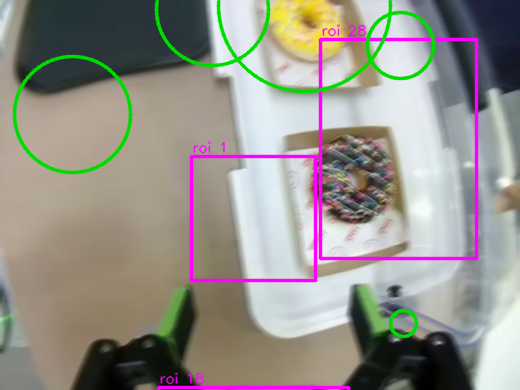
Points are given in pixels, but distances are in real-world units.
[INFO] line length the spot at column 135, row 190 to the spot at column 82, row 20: 24.0 centimeters
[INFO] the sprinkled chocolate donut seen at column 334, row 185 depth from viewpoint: 27.8 centimeters
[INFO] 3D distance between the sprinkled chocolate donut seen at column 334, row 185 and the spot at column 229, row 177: 10.2 centimeters
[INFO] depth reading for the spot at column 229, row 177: 27.7 centimeters
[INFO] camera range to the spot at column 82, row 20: 27.0 centimeters
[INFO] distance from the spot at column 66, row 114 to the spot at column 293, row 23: 27.4 centimeters
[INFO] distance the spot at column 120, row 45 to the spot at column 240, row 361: 39.1 centimeters
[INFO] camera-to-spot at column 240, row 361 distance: 30.1 centimeters
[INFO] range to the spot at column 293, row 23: 28.5 centimeters
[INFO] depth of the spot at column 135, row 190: 28.4 centimeters
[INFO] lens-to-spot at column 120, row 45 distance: 28.1 centimeters
